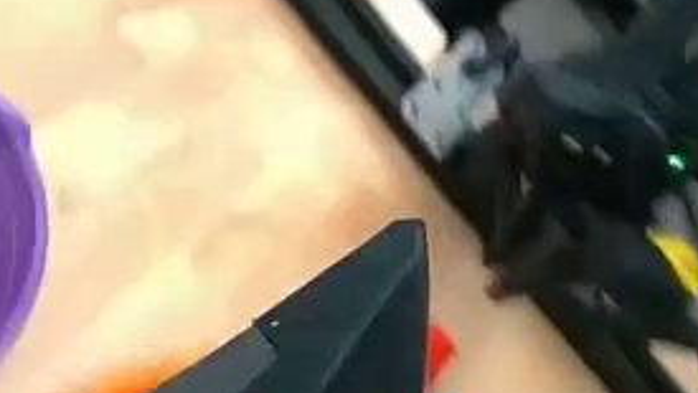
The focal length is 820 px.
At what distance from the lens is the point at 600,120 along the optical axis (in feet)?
1.445

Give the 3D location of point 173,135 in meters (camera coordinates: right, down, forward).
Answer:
(-0.102, -0.038, 0.514)

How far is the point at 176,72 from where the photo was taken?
537 mm

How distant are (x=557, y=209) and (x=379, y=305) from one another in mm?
422

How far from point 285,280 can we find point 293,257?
0.018 meters

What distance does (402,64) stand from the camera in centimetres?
69.1

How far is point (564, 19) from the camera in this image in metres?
1.202

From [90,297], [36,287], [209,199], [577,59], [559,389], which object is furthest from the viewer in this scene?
[559,389]

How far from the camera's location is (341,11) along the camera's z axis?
0.685 m

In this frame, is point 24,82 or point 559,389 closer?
point 24,82

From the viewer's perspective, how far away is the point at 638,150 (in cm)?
43.9

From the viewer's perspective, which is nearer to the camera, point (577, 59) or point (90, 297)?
point (90, 297)

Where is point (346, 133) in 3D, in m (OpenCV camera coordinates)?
(0.000, -0.048, 0.624)

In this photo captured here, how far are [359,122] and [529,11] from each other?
0.674 m

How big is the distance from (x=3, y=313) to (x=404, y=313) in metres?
0.221

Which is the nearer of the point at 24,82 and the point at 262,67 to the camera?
the point at 24,82

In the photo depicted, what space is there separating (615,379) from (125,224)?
1.438 ft

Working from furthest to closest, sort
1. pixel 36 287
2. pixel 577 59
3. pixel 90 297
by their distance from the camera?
pixel 577 59, pixel 90 297, pixel 36 287

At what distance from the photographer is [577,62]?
1.912 feet

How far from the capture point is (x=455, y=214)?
66.8cm

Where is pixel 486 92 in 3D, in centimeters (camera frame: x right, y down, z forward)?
(12.1, -9.1, 71.1)

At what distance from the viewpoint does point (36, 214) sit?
0.969 feet
